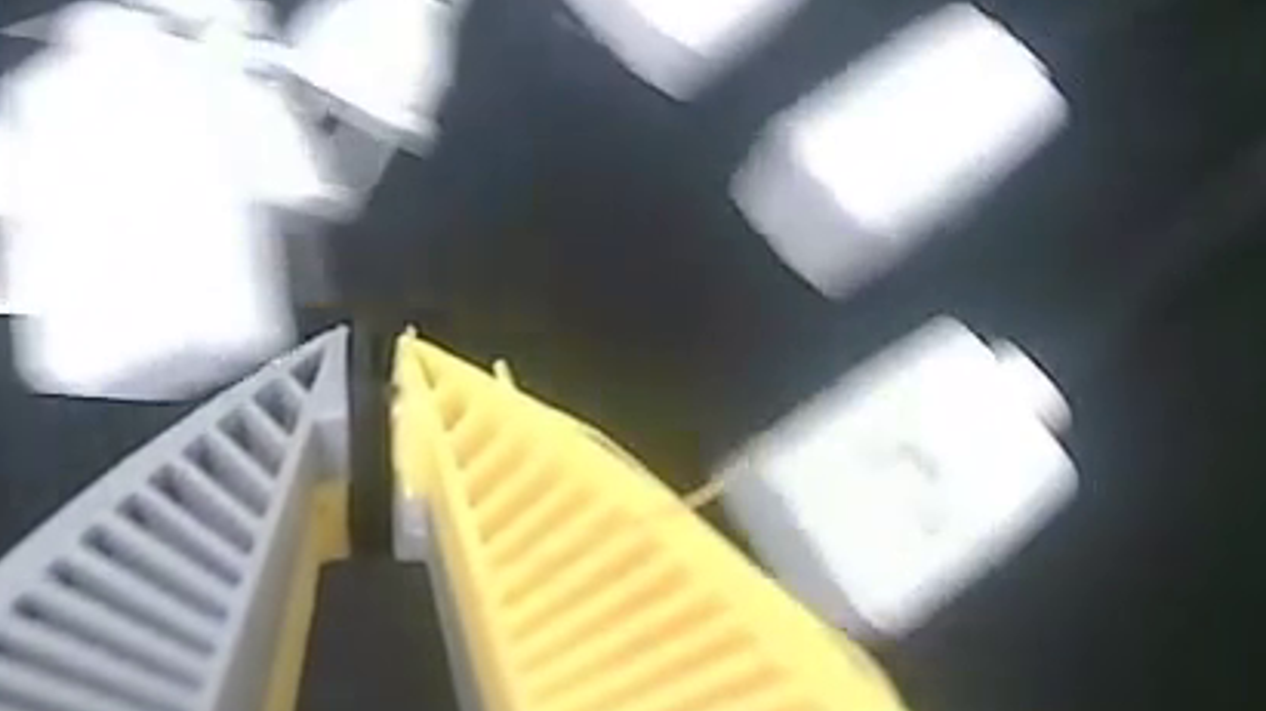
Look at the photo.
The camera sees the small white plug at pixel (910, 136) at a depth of 224 millimetres.
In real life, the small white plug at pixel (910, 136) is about 53 millimetres long.
